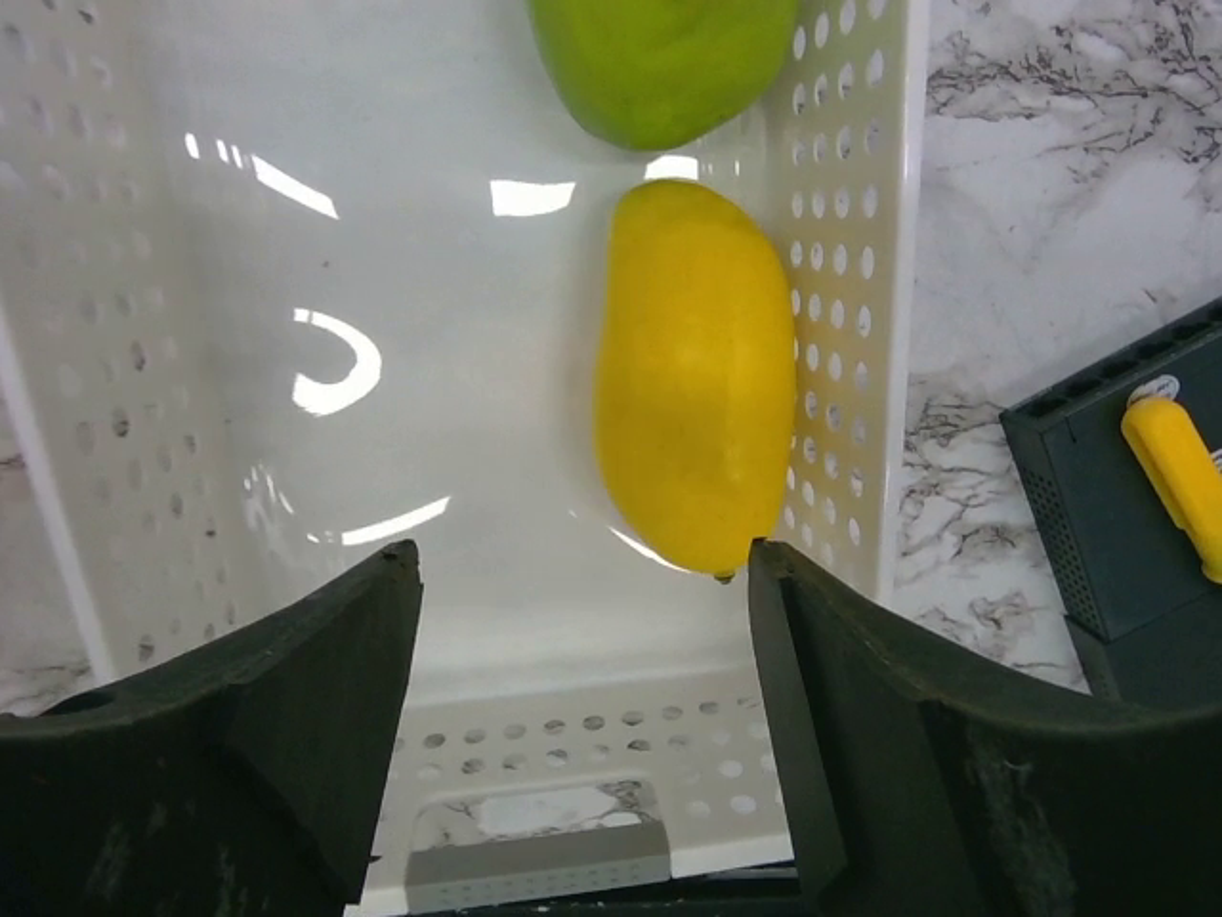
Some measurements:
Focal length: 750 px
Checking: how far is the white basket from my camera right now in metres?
0.236 m
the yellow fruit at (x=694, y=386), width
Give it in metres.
0.058 m
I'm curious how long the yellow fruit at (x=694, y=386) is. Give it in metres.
0.111 m
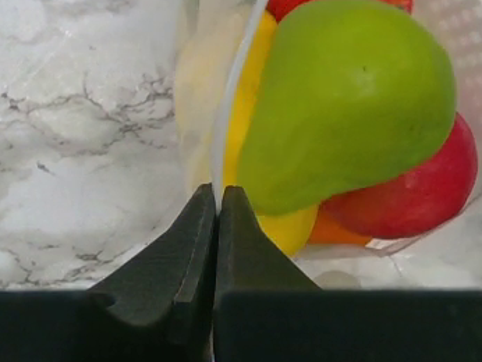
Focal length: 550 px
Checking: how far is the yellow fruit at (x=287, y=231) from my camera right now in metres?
0.205 m
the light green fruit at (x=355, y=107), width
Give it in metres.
0.069 m
